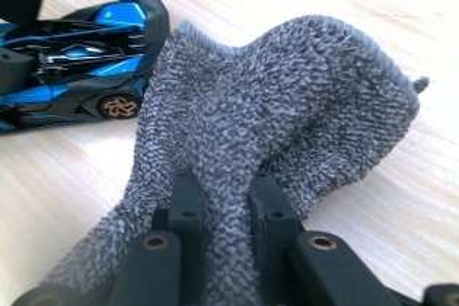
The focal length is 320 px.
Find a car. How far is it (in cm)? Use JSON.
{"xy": [92, 48], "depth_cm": 16.4}
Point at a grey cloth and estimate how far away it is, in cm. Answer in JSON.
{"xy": [293, 105], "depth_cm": 8.8}
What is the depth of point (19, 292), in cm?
14.7
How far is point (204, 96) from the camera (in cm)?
10.0
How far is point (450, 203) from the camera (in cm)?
14.5
